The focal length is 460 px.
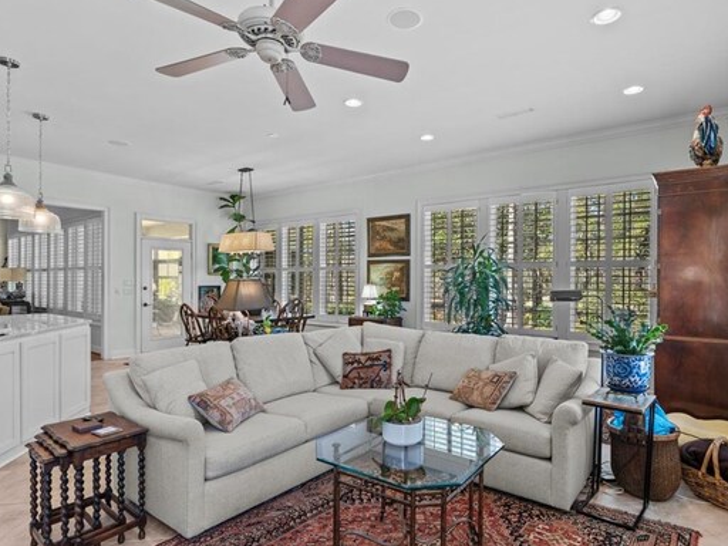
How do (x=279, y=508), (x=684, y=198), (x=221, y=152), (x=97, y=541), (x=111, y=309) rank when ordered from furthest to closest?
(x=111, y=309) > (x=221, y=152) > (x=684, y=198) > (x=279, y=508) > (x=97, y=541)

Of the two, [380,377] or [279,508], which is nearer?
[279,508]

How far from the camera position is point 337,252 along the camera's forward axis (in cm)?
771

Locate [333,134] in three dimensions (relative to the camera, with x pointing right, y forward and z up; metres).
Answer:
(-0.34, 5.25, 1.56)

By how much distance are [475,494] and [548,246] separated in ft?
11.0

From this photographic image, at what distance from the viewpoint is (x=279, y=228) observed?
8.61 m

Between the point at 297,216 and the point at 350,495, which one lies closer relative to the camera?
the point at 350,495

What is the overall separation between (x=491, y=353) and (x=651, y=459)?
4.14 ft

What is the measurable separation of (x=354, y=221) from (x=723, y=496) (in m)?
5.79

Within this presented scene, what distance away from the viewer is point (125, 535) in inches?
96.8

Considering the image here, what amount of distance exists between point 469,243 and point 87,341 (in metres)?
4.44

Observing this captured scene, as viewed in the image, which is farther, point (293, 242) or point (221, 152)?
point (293, 242)

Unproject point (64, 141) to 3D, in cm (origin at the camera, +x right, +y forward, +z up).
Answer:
(-354, 569, 156)

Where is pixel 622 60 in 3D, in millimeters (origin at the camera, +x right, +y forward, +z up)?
(1896, 3321, 1558)

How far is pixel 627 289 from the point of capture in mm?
4744

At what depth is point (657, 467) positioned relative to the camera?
8.97 ft

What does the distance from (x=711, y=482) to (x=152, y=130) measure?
5807 millimetres

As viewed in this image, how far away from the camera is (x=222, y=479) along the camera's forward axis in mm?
2473

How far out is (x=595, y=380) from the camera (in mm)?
3182

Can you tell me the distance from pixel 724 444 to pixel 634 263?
238 centimetres

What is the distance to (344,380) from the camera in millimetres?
3780

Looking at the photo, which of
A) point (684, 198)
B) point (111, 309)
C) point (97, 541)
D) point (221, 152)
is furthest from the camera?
point (111, 309)

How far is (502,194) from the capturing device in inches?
226
